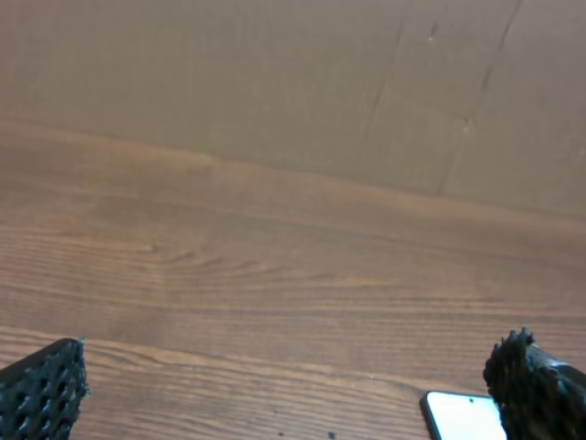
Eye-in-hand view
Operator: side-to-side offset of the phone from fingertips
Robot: 5.3 inches to the right
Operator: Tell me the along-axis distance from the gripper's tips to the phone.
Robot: 4.9 inches
